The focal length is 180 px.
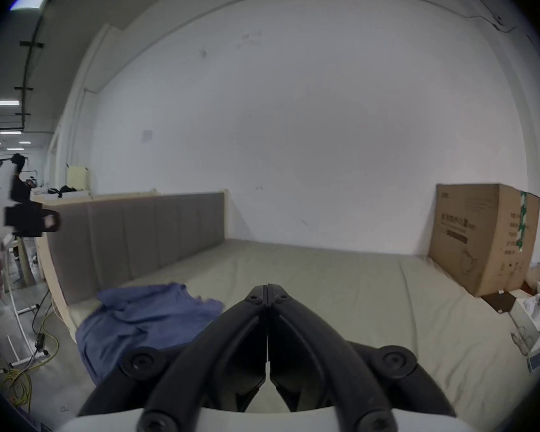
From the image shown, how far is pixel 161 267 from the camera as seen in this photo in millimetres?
768

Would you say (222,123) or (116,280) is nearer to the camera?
(116,280)

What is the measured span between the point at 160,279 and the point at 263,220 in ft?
2.63

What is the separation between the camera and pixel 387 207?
1019mm

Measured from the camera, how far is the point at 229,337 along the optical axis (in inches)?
2.45

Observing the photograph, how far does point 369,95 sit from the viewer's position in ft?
3.06

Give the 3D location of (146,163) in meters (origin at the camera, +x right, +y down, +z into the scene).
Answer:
(-1.368, -0.577, 1.666)

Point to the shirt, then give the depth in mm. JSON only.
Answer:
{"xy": [143, 318], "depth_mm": 394}

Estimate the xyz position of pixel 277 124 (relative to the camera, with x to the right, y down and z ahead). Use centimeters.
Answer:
(5.3, -63.7, 117.3)

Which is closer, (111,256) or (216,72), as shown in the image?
(111,256)

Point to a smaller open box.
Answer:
(503, 302)

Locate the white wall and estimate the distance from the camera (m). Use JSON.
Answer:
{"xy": [290, 114], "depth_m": 1.134}

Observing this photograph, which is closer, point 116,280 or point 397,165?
point 116,280

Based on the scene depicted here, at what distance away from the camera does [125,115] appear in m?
1.77

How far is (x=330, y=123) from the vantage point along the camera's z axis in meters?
1.06

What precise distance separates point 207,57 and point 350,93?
1.42 meters

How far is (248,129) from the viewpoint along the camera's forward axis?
124.2cm

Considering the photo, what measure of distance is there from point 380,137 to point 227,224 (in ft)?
4.14

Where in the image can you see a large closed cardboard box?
[483,236]

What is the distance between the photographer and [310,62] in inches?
40.04

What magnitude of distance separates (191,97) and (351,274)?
189.1 cm
